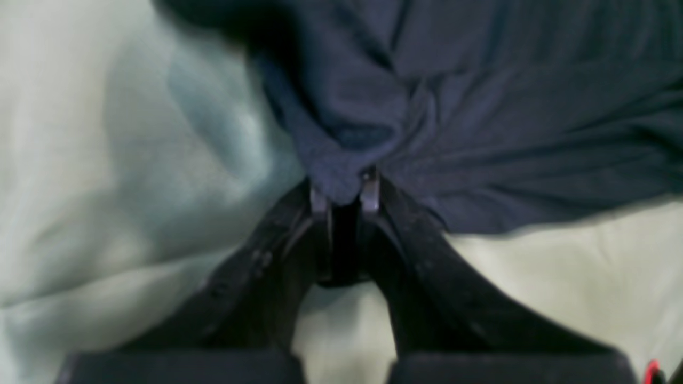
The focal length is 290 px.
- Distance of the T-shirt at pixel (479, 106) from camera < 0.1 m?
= No
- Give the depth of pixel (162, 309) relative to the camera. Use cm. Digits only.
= 10.8
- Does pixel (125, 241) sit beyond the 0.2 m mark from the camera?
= No
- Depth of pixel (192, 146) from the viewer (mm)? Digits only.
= 115
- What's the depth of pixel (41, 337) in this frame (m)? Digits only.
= 0.098
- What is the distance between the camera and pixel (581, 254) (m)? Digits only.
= 0.171
